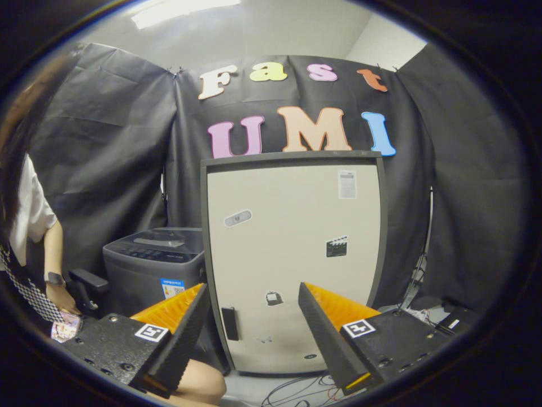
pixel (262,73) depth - 82.8 centimeters
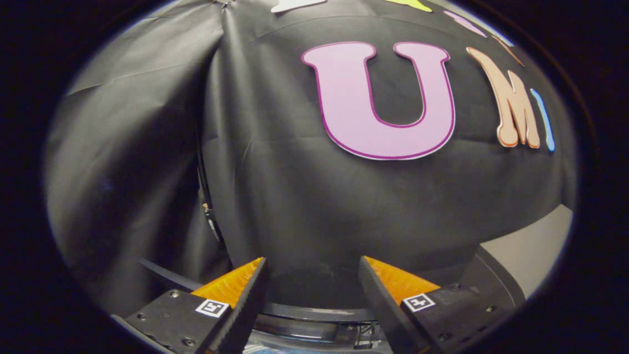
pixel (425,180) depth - 30.7 centimeters
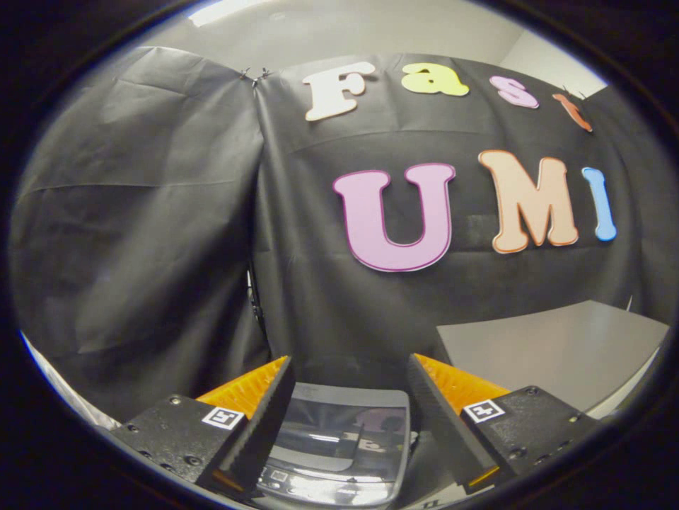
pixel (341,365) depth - 60.9 centimeters
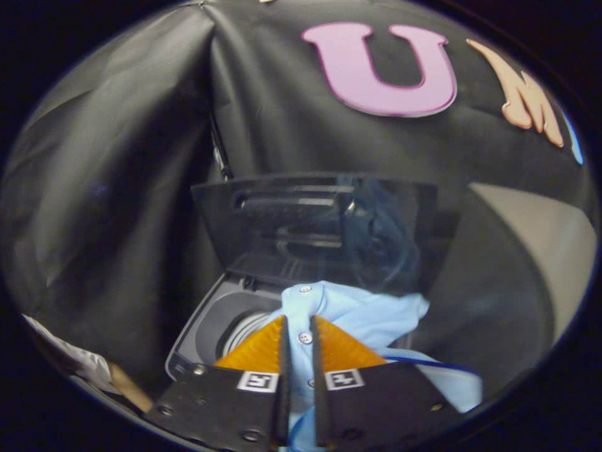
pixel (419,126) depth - 30.9 centimeters
